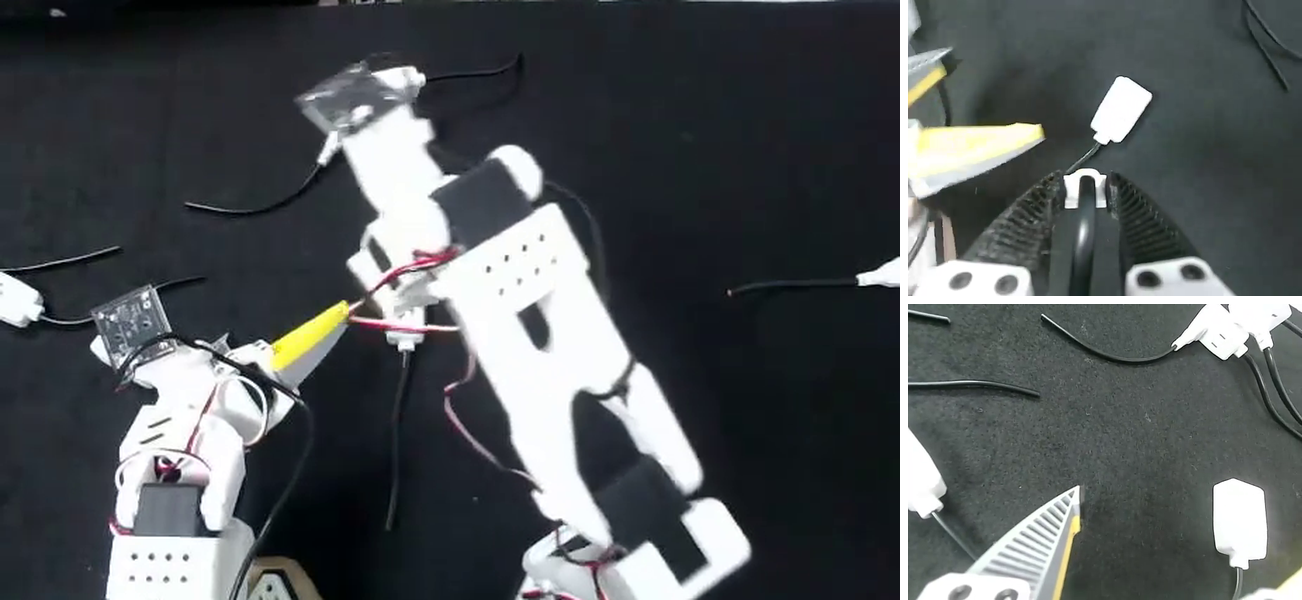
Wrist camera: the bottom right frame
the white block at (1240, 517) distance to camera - 18.2 centimetres.
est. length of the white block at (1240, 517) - 5.8 centimetres.
